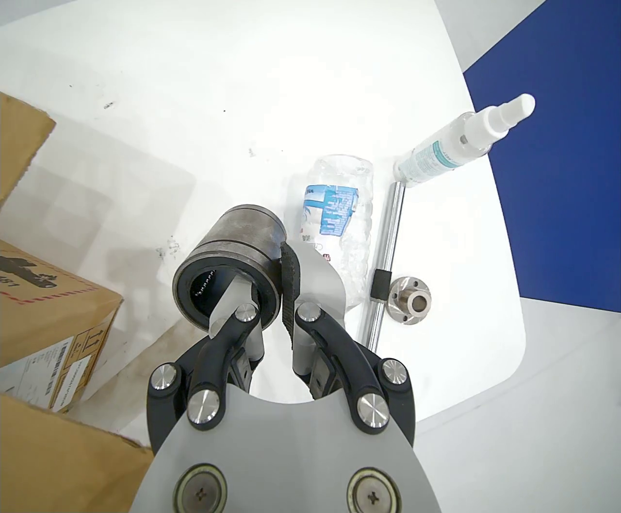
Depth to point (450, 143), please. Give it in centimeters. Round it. 20 cm.
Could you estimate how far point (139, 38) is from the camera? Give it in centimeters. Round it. The camera is 25 cm from point (139, 38).
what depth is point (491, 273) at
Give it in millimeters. Maybe 303 mm.
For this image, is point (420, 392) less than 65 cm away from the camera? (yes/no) Yes
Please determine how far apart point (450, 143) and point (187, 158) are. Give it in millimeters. Somewhere around 265 mm.
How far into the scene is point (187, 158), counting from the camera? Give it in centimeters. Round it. Roughly 25 cm from the viewpoint.
